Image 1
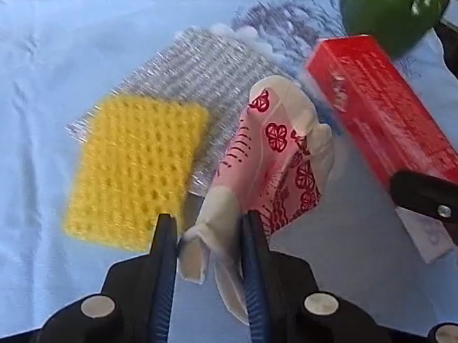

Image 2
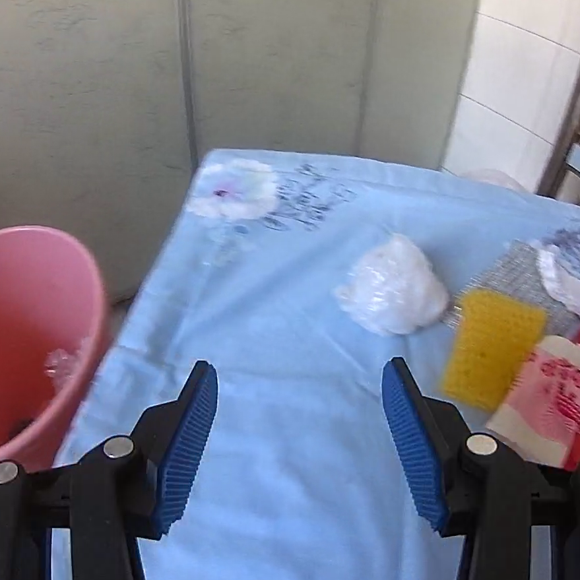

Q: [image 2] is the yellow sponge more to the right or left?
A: Right
